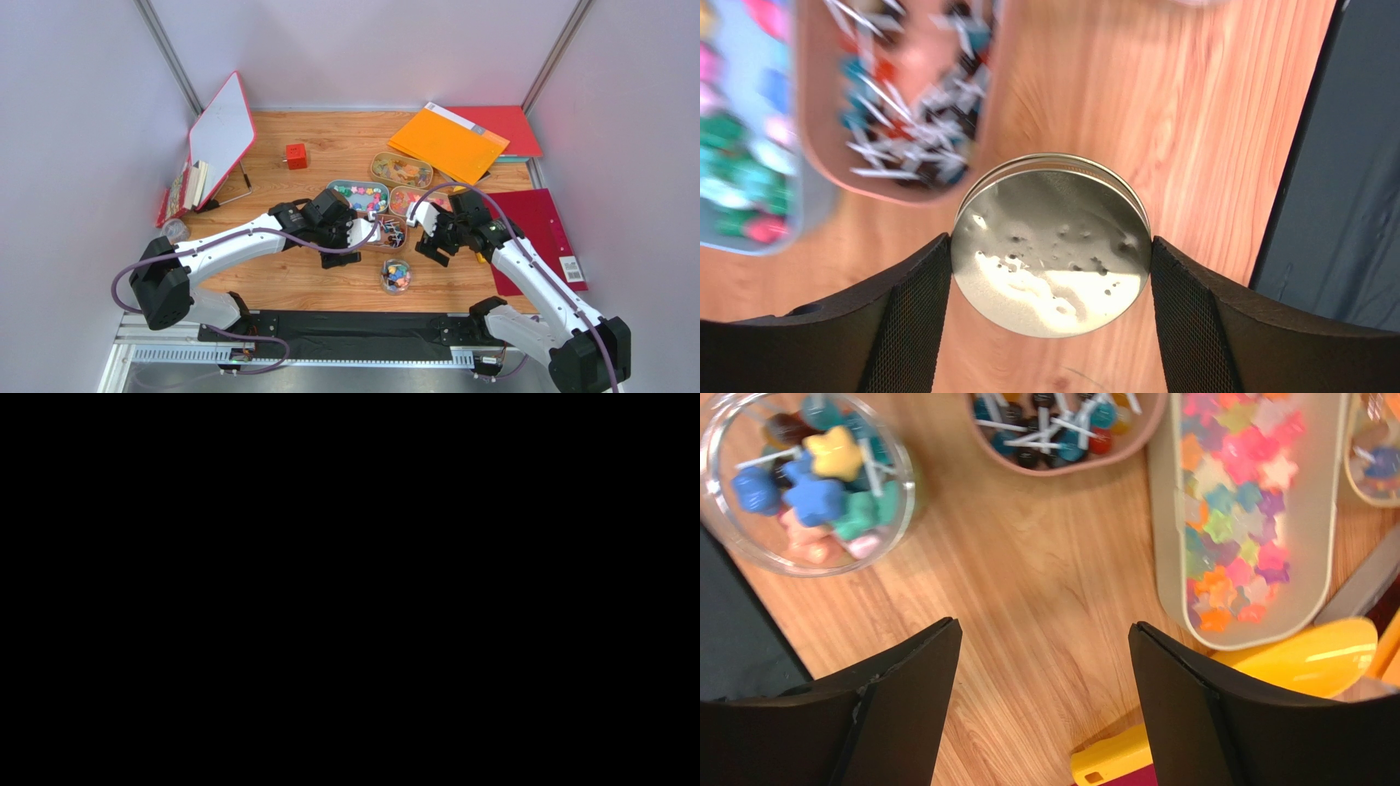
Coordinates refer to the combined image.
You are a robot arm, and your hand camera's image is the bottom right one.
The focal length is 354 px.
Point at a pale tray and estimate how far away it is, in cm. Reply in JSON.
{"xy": [1312, 557], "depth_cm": 23.0}
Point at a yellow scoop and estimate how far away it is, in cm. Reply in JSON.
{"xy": [1308, 654], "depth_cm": 23.4}
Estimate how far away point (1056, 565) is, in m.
0.24
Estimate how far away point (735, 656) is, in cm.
21.7
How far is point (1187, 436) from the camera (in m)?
0.21
